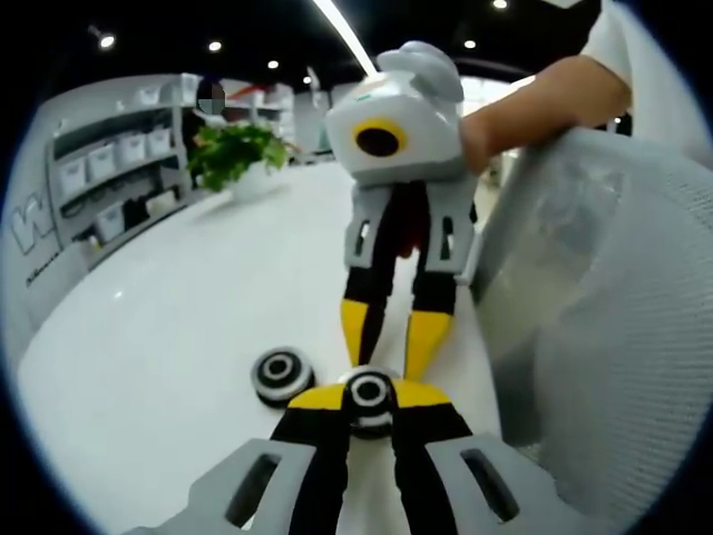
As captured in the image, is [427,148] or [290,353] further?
[290,353]

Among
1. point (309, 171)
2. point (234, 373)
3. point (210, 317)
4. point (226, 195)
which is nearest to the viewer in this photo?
point (234, 373)

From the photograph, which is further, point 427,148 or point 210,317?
point 210,317

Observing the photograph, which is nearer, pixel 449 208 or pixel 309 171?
pixel 449 208

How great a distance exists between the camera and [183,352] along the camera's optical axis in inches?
6.67

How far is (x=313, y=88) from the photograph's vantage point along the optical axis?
1.57 metres

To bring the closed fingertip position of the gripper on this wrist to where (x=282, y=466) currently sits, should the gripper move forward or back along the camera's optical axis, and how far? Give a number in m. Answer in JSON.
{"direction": "back", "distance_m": 0.067}

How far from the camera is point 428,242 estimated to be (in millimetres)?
133

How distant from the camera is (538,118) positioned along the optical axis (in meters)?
0.14

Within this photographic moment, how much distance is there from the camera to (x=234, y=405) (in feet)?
0.43

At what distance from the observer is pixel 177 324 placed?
20.3cm

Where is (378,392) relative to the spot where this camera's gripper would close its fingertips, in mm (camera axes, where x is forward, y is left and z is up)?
(4, -4, -6)

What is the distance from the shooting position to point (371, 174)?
0.430 ft

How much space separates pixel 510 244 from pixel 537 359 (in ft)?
0.40

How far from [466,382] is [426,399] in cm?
7.2

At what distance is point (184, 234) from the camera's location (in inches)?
20.11

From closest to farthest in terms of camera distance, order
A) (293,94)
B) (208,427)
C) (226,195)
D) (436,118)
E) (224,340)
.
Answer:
1. (436,118)
2. (208,427)
3. (224,340)
4. (226,195)
5. (293,94)

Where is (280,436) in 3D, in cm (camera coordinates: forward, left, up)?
(6.5, 2.9, -5.6)

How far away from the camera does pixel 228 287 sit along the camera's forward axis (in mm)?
262

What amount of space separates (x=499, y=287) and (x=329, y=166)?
1.37 meters

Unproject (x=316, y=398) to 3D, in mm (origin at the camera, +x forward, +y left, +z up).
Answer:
(92, 20, -54)

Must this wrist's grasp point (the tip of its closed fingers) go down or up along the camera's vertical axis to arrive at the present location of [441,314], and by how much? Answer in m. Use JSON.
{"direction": "up", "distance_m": 0.037}

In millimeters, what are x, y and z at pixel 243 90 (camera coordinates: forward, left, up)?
(2520, 1884, 2877)

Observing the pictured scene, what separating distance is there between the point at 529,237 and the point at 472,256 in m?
0.12

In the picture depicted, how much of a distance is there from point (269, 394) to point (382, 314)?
0.299 feet

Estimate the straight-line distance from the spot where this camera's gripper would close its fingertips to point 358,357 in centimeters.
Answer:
2.9

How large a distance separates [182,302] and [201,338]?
0.310 ft
